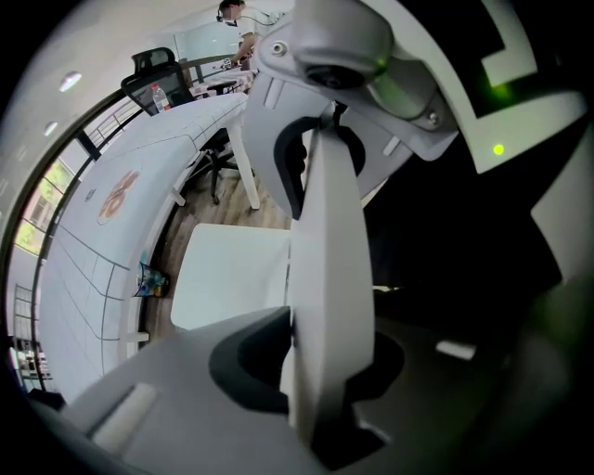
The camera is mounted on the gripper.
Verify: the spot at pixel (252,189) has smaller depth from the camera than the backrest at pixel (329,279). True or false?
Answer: False.
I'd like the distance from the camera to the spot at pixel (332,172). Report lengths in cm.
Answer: Roughly 6 centimetres.
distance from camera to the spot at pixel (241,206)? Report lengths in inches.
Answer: I'd estimate 40 inches.
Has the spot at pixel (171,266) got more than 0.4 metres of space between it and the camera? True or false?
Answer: True.
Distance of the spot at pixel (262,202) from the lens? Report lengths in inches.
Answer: Around 41 inches.
